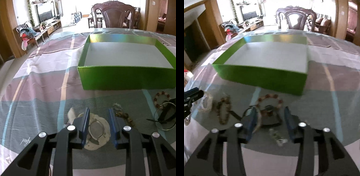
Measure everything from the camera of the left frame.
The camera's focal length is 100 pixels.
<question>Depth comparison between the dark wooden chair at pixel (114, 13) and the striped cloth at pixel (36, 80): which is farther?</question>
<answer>Farther: the dark wooden chair</answer>
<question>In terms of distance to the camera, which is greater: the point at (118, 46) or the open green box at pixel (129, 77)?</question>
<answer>The point at (118, 46) is the farther one.</answer>
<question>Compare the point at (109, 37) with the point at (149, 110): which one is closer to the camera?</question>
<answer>The point at (149, 110) is closest.</answer>
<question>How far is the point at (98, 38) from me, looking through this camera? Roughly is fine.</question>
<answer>Depth: 13 inches.</answer>
